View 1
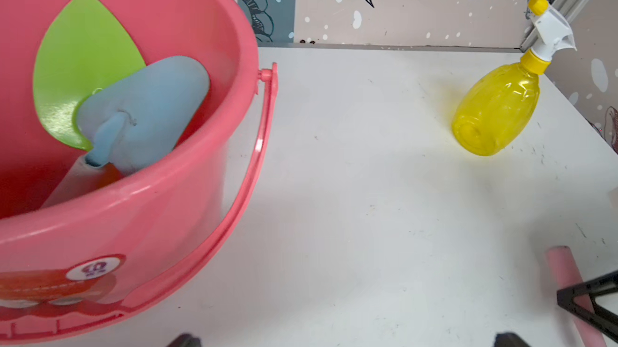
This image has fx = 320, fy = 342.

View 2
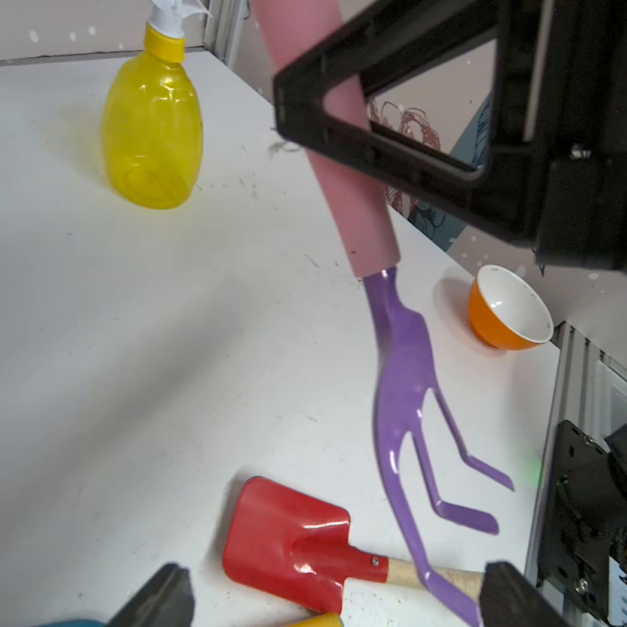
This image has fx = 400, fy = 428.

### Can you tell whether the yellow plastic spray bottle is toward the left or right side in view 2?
left

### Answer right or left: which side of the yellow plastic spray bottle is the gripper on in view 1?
left

